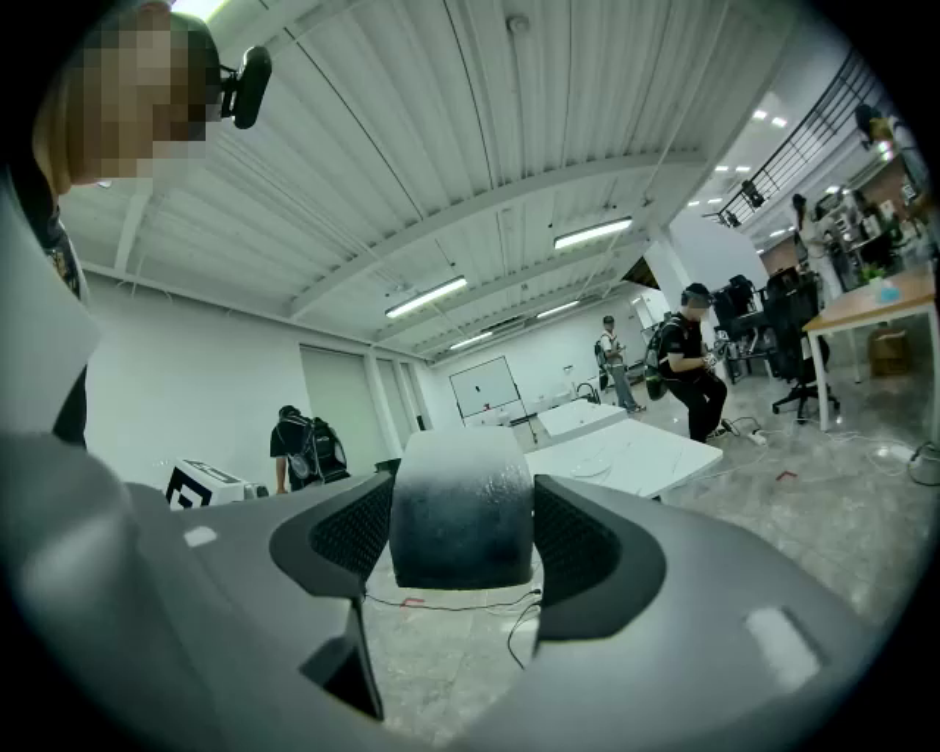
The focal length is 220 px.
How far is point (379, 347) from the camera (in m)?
4.68
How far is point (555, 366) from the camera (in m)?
4.95
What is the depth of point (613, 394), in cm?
468.6
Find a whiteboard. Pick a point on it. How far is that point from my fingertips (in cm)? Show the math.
Where the fingertips would meet: pixel (454, 472), depth ≈ 10.7 cm
Whiteboard: pixel (485, 385), depth ≈ 433.7 cm
Forward = object depth − fingertip depth = 433.7 − 10.7 = 423.0 cm
Right of the fingertips ≈ 34.4 cm
Down from the fingertips ≈ 28.1 cm
Straight-line distance = √(forward² + right² + down²) = √(423.0² + 34.4² + 28.1²) = 425.3 cm
